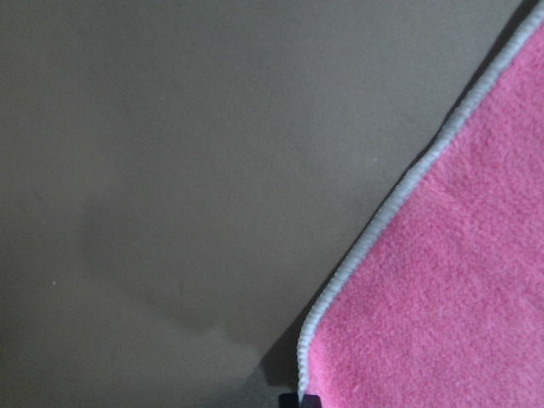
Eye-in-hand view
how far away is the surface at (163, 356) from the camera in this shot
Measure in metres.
0.174
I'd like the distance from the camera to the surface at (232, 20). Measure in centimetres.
16.0
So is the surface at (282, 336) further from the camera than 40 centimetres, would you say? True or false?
False
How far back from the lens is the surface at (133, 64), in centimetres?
16.0
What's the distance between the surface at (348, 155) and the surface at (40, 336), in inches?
6.0
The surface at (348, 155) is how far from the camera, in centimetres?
16.7
